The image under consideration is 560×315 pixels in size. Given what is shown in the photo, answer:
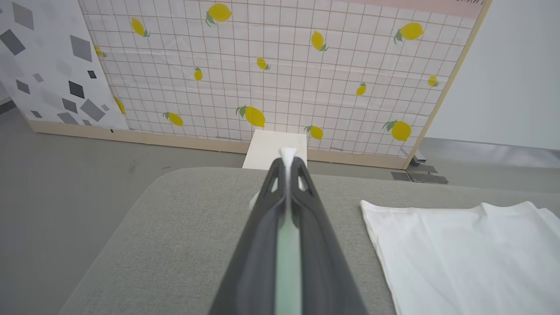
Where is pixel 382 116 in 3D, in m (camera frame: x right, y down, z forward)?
(0.389, -0.128, 0.822)

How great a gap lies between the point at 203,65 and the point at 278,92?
0.283 m

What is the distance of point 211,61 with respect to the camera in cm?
73.7

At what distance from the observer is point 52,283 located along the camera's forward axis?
534mm

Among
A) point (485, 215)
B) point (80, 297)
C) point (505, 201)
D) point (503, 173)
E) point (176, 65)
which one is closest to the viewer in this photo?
point (80, 297)

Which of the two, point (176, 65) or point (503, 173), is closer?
point (176, 65)

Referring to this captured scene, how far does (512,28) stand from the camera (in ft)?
2.428

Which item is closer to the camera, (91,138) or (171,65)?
(171,65)

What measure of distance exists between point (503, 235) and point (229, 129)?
85.1 cm

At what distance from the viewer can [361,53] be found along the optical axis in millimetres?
690

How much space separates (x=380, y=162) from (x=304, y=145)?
1.242 ft

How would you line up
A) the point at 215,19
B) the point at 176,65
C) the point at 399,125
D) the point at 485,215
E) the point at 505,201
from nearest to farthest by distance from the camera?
the point at 485,215 → the point at 505,201 → the point at 215,19 → the point at 176,65 → the point at 399,125

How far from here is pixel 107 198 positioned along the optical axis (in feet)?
2.536

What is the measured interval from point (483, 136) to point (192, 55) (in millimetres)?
1369

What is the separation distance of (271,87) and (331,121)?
0.899 feet

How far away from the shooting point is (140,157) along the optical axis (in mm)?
954

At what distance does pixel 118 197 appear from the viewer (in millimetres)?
778

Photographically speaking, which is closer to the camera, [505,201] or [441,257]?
[441,257]

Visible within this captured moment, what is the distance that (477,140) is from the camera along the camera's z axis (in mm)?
1045

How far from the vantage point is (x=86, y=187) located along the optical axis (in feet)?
2.641

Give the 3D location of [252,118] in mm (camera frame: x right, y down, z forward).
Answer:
(-119, -127, 870)

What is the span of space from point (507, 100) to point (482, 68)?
9.24 inches

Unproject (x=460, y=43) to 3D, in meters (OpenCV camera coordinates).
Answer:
(0.560, -0.334, 0.650)
